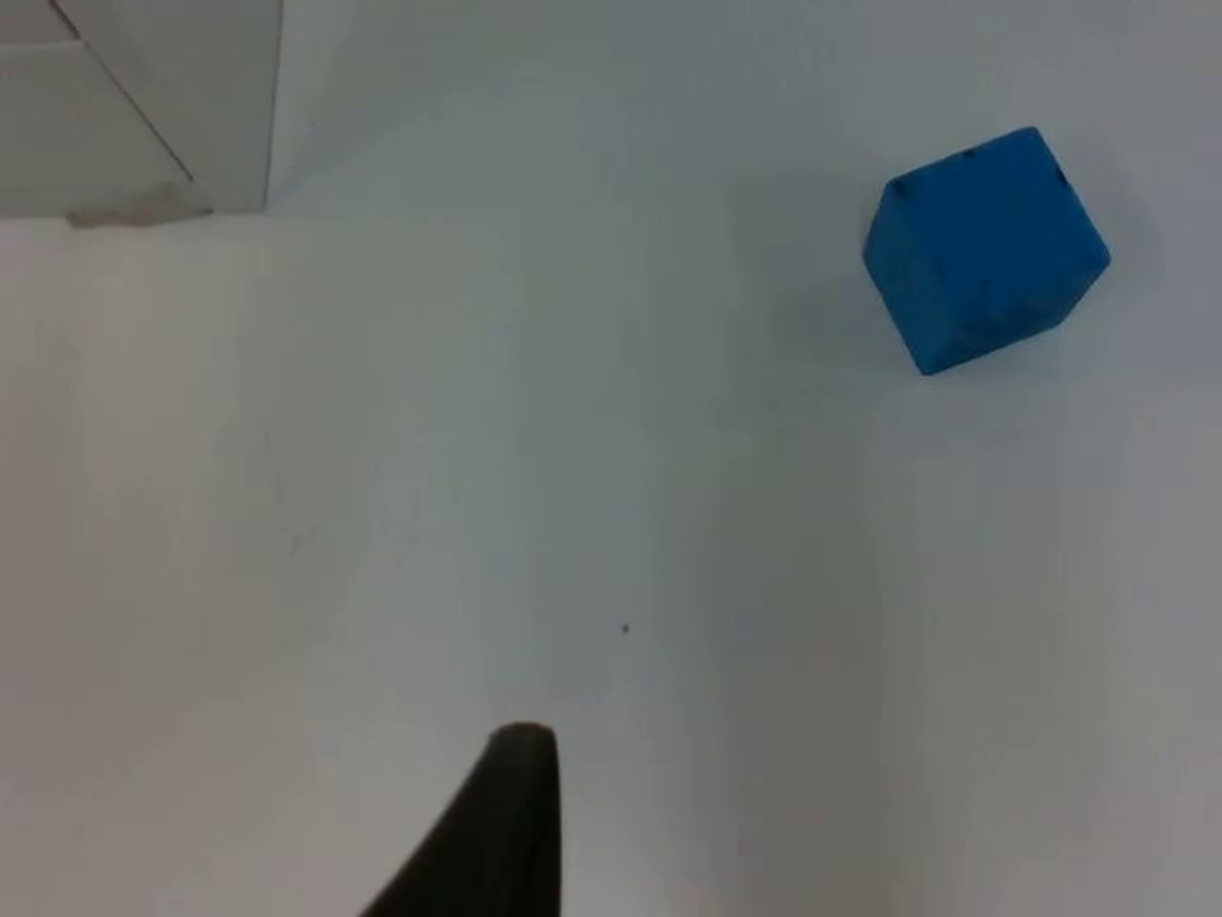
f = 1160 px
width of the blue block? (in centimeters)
~7 centimetres

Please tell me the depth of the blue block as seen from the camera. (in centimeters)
~34 centimetres

